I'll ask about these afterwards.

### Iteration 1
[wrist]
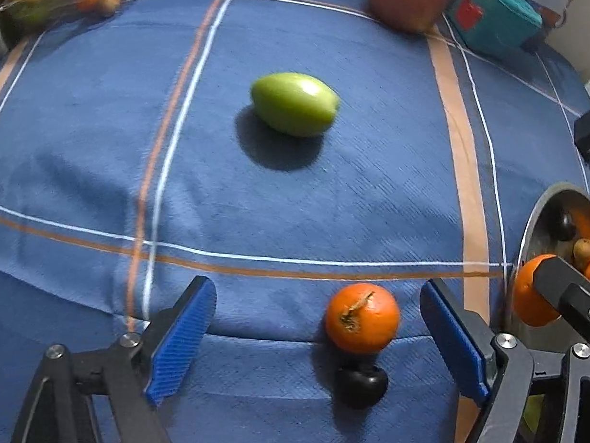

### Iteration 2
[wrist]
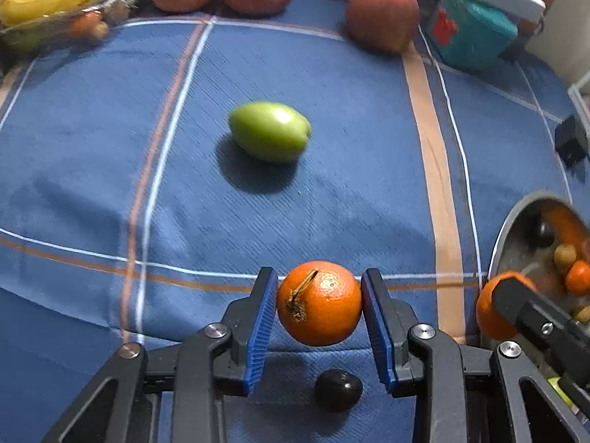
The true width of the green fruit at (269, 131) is 1.4 in.
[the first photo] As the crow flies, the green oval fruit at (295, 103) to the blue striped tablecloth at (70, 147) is 5.9 in.
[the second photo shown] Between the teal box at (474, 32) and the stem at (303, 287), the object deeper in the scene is the teal box.
